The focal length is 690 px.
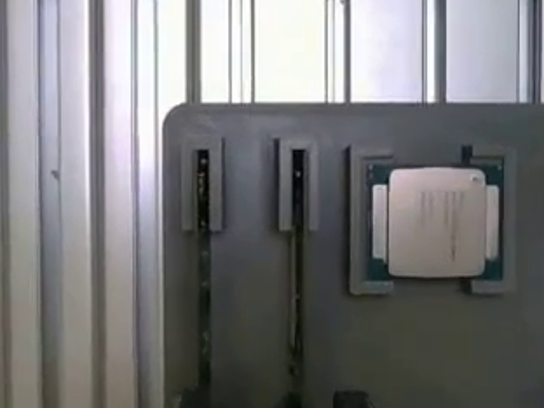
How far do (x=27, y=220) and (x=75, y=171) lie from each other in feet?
0.096

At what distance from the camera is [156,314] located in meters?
0.285

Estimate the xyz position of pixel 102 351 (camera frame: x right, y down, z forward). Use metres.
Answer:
(-0.072, 0.062, 0.285)

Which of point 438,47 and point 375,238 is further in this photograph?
point 438,47

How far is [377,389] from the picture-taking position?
0.282 meters

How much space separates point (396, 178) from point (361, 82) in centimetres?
4.6

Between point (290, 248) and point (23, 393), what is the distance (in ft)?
0.420

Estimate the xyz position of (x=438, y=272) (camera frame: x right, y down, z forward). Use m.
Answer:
(0.063, 0.026, 0.269)

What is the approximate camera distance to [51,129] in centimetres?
28.2

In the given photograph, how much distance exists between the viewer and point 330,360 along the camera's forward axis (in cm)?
28.0

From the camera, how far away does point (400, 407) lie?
0.928ft

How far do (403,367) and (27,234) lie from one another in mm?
165

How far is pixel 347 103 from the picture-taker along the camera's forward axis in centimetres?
27.9

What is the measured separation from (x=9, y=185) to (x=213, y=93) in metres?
0.094

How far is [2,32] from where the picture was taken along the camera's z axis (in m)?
0.278

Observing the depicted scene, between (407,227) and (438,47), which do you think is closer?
(407,227)

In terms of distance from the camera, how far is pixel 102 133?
0.283 metres

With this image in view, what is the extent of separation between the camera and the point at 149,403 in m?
0.286

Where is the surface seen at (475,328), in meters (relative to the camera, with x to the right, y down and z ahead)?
(0.082, 0.050, 0.284)

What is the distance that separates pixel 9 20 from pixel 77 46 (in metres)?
0.031
